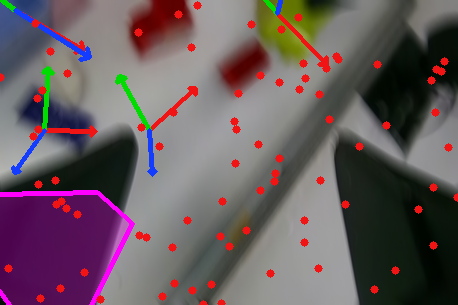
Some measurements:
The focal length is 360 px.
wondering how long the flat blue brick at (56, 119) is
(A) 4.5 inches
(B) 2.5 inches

(B)

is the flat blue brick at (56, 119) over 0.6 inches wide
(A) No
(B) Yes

(B)

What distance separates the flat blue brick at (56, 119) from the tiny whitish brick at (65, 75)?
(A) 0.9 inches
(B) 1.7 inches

(B)

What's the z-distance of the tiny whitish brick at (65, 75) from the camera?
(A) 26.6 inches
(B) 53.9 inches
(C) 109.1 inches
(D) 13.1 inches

(D)

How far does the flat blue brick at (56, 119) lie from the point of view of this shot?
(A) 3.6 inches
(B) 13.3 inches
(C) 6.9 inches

(B)

